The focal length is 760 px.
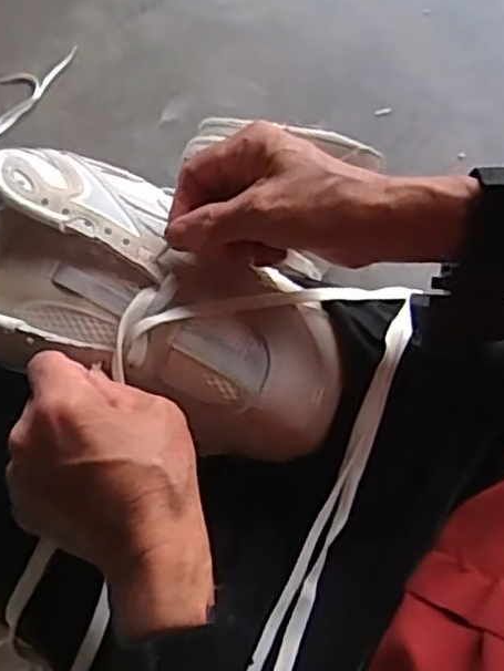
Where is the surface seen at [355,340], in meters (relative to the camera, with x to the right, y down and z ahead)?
(0.061, 0.003, 0.447)

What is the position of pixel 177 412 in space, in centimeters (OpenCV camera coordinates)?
(-3.4, 3.6, 35.5)

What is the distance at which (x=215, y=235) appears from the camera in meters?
0.393

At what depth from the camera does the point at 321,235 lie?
382 millimetres

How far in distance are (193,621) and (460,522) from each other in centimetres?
15.8

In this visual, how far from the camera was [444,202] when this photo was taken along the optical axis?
1.242 ft

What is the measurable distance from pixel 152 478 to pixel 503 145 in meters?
1.008

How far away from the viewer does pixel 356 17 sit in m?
1.275

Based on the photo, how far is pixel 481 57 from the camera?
123.5 cm

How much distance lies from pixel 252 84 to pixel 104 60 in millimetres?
240

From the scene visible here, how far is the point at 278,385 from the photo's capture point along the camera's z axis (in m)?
0.400

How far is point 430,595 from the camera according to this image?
367 millimetres

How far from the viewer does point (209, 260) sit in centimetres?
43.3

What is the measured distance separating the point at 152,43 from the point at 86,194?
0.925m

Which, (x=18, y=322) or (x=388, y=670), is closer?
(x=388, y=670)

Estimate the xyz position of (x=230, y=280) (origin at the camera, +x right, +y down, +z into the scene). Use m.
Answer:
(-0.012, -0.031, 0.438)

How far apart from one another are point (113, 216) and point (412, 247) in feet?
0.535

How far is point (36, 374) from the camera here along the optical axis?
13.67 inches

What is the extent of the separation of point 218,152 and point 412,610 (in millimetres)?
253
